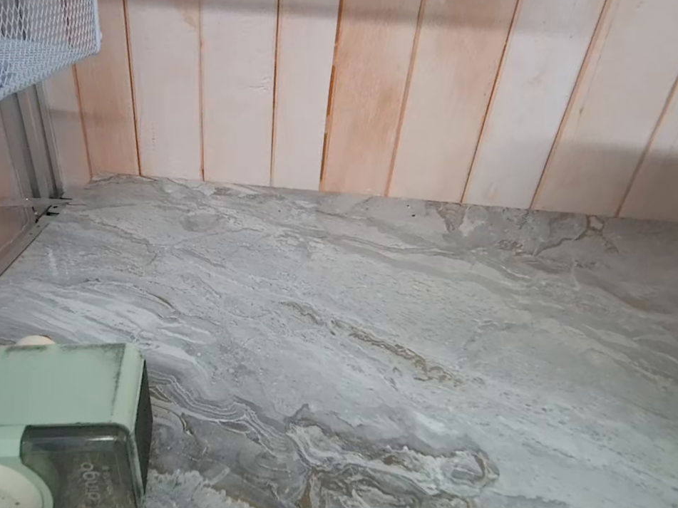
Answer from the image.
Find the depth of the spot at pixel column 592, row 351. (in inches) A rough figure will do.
Approximately 13 in
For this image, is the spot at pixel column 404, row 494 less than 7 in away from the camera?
No
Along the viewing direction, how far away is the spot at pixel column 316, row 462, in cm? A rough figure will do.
Approximately 24 cm
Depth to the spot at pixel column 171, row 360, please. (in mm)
Approximately 278 mm
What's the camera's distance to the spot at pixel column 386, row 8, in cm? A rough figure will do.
Approximately 43 cm
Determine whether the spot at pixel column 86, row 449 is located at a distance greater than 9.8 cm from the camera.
Yes
